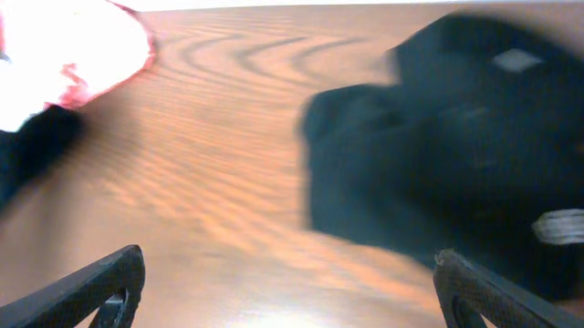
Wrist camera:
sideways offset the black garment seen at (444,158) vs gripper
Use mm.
right 145 mm

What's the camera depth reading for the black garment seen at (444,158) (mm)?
approximately 277 mm

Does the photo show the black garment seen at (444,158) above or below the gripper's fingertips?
above

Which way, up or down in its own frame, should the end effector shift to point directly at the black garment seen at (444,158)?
down

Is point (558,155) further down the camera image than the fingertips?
no

